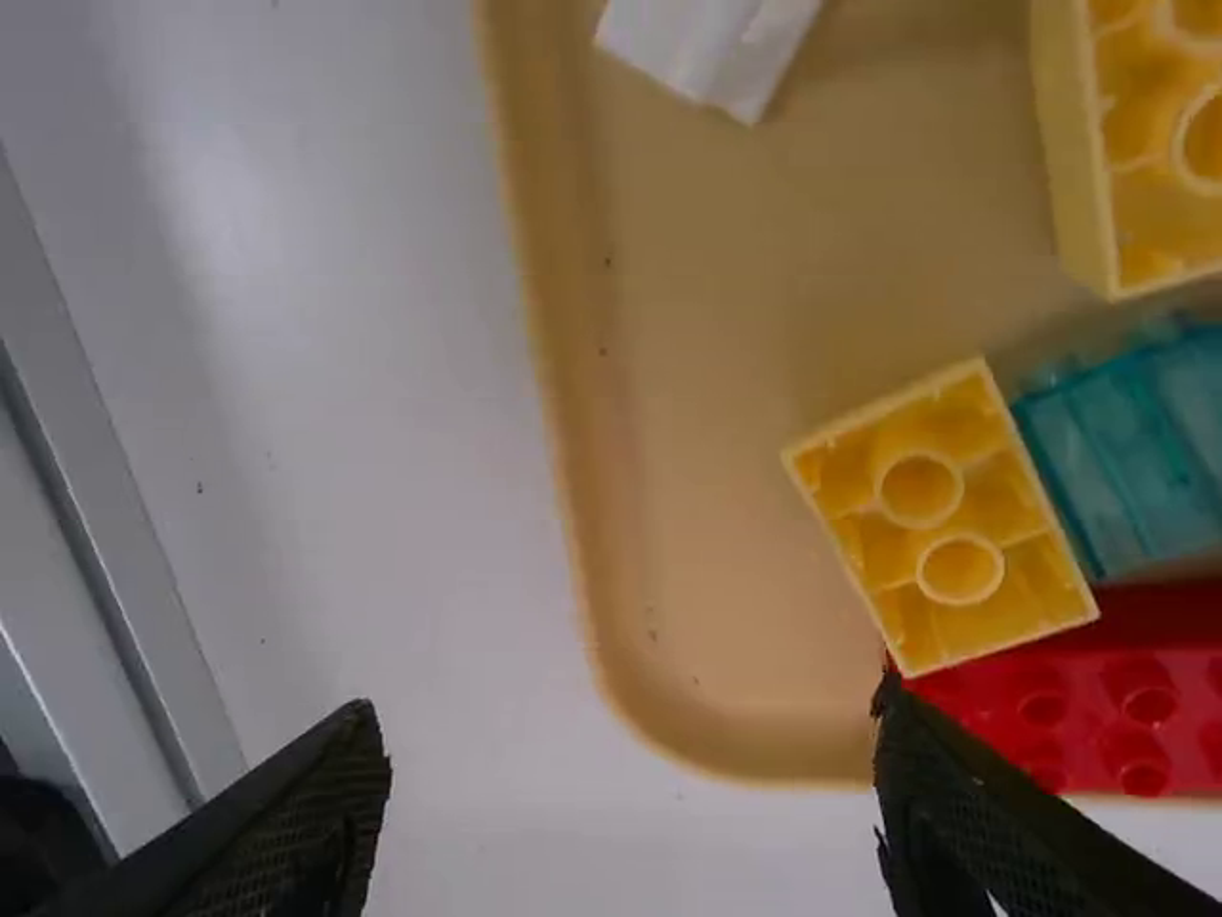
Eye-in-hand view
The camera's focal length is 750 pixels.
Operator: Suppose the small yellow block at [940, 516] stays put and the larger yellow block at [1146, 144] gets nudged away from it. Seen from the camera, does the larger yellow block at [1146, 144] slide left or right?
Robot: Right
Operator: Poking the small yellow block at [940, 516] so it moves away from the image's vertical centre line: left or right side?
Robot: Left
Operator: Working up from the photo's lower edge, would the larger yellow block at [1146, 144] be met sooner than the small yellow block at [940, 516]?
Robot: No
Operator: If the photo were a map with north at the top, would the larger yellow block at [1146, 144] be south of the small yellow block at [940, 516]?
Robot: No
